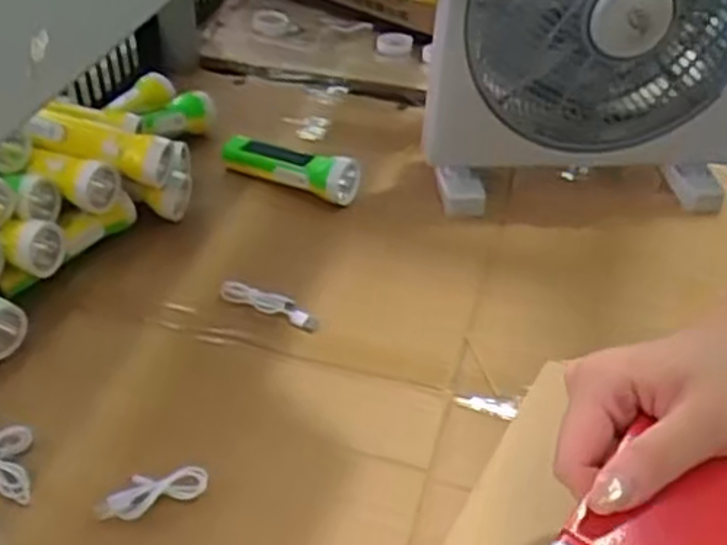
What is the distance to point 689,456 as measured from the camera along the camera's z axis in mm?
335

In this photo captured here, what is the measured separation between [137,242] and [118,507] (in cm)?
34.2

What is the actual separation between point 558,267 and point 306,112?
41.0cm

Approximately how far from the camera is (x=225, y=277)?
866 millimetres

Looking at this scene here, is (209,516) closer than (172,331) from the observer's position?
Yes

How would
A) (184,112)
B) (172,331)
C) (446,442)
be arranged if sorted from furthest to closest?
(184,112), (172,331), (446,442)

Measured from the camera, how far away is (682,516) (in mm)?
319

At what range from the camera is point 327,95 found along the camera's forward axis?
1168mm

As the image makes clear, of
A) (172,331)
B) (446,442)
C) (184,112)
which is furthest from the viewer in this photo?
(184,112)

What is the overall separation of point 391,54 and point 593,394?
975mm

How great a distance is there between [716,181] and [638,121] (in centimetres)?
12.8

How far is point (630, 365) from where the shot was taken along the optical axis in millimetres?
358

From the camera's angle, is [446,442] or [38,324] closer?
[446,442]

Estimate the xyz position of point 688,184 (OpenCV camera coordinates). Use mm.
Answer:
(379, -103, 1038)

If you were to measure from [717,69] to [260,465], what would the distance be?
0.662m

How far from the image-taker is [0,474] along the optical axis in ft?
2.182

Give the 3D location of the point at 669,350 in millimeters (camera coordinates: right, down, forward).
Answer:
(124, 32, 360)

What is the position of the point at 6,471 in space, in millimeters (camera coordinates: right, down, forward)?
(-277, 154, 668)

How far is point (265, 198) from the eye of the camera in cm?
98.9

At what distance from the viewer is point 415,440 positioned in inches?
28.72

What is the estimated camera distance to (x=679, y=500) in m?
0.323

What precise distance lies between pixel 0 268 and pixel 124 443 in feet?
0.702

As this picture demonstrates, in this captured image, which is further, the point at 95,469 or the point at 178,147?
the point at 178,147
